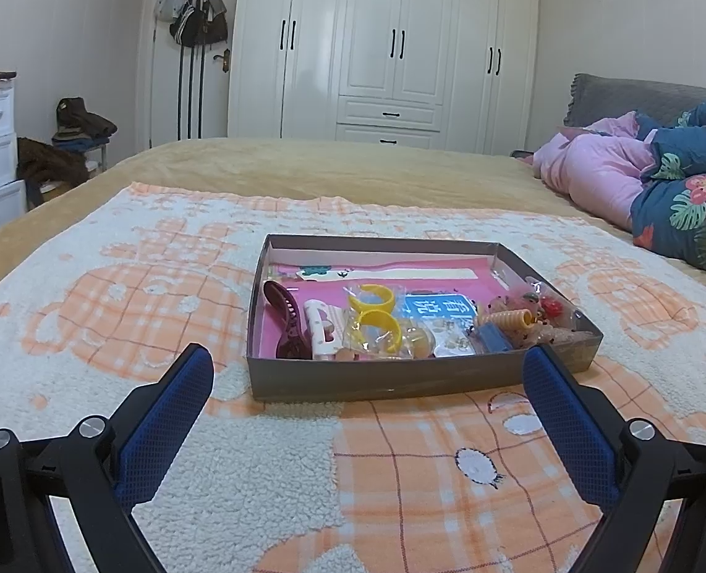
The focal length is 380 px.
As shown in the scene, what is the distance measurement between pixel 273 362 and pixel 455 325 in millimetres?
177

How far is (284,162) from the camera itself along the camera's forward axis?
1.098 m

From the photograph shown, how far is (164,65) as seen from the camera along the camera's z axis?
102.63 inches

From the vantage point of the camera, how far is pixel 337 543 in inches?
6.32

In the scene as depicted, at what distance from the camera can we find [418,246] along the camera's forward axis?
0.469m

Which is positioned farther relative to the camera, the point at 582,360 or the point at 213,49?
the point at 213,49

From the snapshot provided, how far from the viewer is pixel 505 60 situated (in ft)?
8.043

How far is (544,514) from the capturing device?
0.170 metres

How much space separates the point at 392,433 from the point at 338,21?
9.148ft

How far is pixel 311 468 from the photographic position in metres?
0.203

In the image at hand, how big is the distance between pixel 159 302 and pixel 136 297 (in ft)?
0.097

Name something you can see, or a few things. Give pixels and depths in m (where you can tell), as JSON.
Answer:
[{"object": "ridged orange hair clip", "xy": [515, 317], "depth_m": 0.304}, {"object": "blanket", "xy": [242, 481], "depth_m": 0.189}, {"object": "dark red hair clip", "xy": [290, 319], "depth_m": 0.308}, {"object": "white clip", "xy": [322, 327], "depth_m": 0.296}, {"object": "shallow grey box", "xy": [416, 383], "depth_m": 0.267}, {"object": "clear bag", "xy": [373, 315]}]

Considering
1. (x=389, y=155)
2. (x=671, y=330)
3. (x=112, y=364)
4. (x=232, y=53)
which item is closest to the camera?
(x=112, y=364)

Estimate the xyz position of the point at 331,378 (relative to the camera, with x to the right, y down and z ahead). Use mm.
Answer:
(-15, 62, 253)

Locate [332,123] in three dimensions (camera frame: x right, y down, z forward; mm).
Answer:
(-152, -1175, 2572)

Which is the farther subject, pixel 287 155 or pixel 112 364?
pixel 287 155

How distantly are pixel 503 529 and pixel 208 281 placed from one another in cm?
35.3

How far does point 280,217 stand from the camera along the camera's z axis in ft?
1.948
